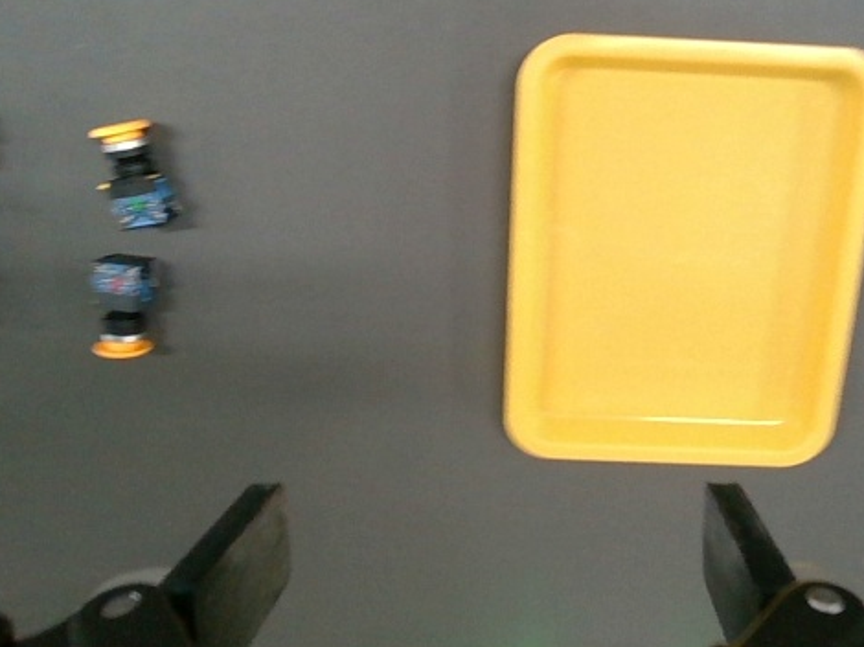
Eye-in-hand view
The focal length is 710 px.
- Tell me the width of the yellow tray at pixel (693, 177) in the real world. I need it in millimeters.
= 266
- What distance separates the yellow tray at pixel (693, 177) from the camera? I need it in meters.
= 0.546
